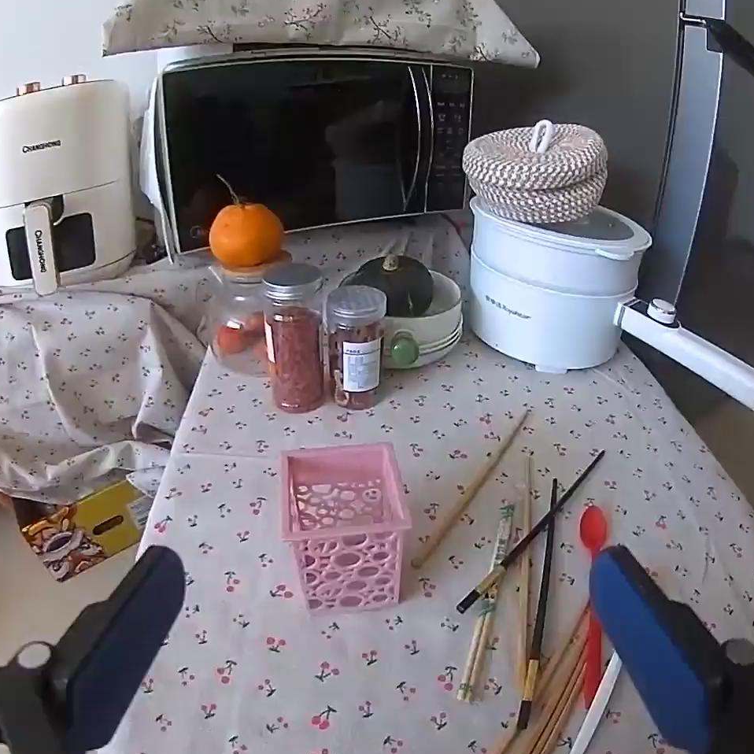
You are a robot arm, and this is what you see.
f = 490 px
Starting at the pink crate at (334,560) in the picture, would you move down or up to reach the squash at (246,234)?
up
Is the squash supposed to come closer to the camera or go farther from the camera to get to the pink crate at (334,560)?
closer
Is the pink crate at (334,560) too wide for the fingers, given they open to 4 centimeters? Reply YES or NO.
YES
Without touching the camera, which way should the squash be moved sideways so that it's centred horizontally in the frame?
right
